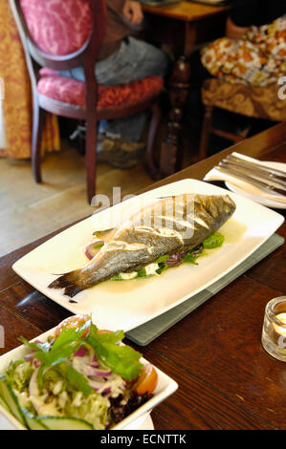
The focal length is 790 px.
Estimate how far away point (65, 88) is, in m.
2.979
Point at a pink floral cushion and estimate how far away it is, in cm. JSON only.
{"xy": [104, 92], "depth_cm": 296.1}
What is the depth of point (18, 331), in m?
1.419
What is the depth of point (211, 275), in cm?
157.8
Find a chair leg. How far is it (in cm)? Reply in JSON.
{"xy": [36, 139], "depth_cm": 332.0}
